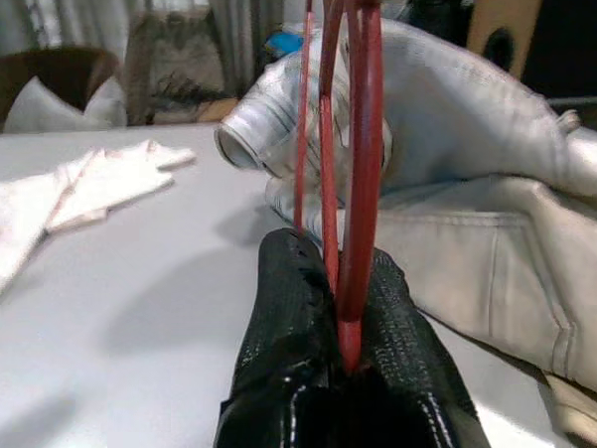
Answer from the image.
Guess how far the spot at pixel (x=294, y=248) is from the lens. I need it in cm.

7.9

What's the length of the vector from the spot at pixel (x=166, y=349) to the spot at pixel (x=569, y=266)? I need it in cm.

24.3

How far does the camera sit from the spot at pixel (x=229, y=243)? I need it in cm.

36.6

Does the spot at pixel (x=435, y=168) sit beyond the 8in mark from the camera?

Yes

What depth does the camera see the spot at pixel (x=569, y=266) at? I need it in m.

0.221

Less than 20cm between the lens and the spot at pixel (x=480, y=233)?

No

